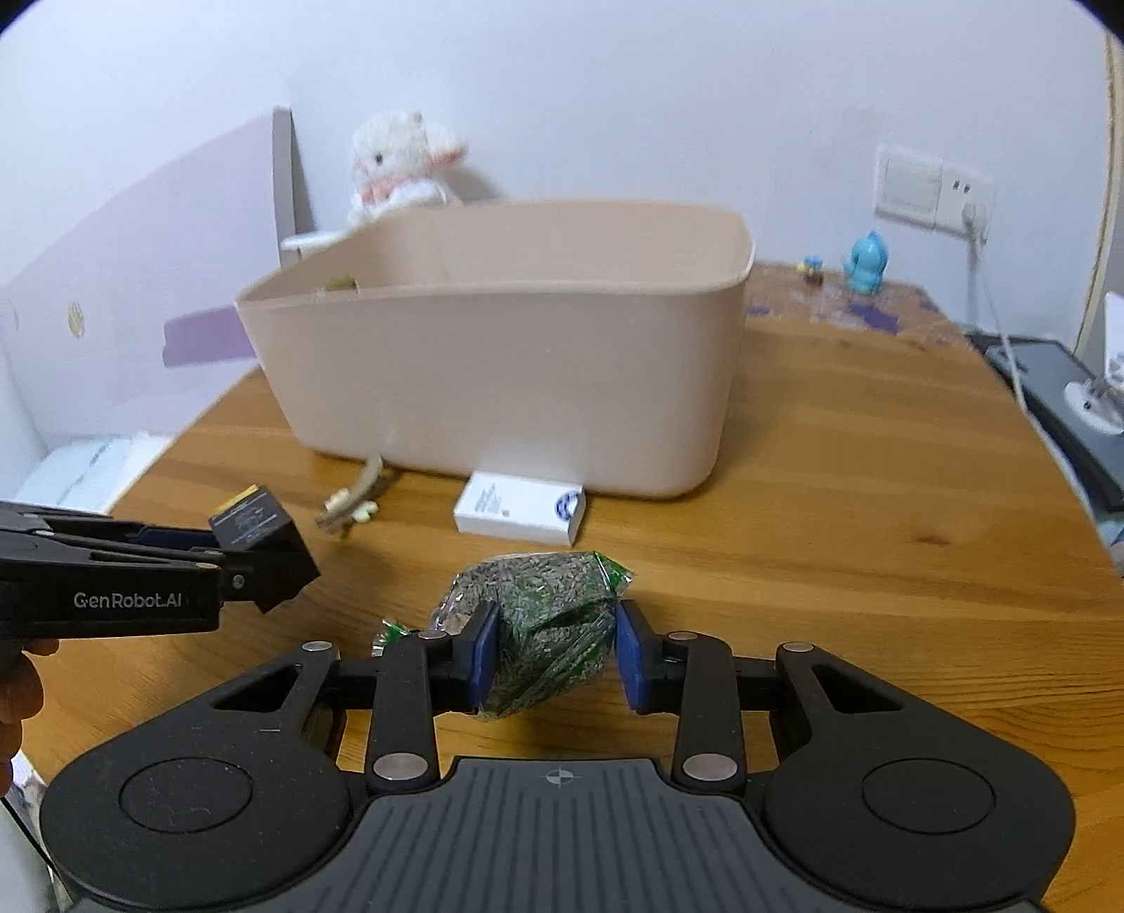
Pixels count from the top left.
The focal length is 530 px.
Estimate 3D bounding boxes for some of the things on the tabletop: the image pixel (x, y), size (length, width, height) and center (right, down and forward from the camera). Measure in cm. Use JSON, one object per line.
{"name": "small white box", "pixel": [505, 506], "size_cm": [6.1, 3.1, 1.6], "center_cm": [-2.0, 2.9, 26.2]}

